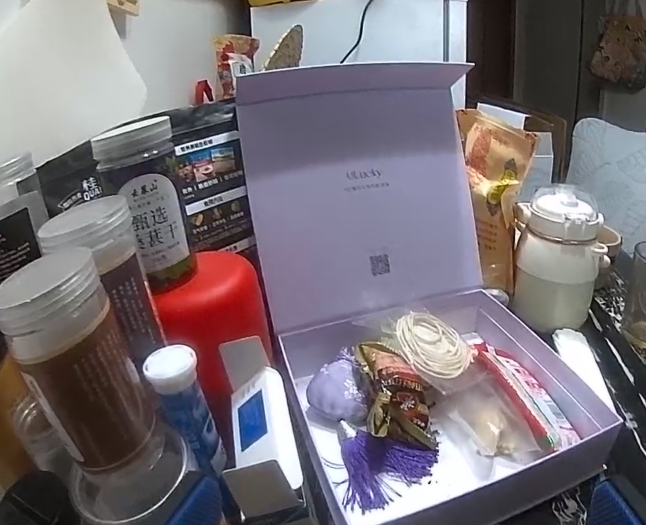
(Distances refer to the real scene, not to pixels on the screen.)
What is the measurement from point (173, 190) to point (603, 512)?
29.9 centimetres

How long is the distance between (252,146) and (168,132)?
12.8 centimetres

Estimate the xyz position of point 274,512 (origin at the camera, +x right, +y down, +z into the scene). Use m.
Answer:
(-0.032, 0.140, 0.228)

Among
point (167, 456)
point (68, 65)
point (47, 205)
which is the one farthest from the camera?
point (68, 65)

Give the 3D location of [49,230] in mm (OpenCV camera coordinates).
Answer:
(-156, -25, 222)

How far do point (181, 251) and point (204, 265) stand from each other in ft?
0.116

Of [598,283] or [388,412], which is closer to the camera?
[388,412]

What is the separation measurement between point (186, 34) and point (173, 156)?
2.144ft

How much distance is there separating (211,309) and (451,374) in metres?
0.196

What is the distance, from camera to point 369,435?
0.347 metres

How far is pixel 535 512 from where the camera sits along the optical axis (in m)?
0.267

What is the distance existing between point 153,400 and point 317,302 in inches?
8.27

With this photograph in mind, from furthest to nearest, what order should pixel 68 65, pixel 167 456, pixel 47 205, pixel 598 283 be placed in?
pixel 598 283 > pixel 68 65 > pixel 47 205 > pixel 167 456

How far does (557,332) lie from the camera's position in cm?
43.3

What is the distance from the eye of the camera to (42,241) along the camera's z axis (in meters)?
0.216

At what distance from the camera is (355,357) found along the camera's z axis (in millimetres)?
407

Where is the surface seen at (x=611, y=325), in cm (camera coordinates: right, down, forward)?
(35.1, 6.6, 46.5)

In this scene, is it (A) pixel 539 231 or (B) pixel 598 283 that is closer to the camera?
(A) pixel 539 231

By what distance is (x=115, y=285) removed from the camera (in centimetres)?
23.4

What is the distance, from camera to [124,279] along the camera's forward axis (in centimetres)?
23.8

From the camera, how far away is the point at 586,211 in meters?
0.407

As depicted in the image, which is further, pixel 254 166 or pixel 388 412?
pixel 254 166

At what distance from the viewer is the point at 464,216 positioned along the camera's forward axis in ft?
1.476
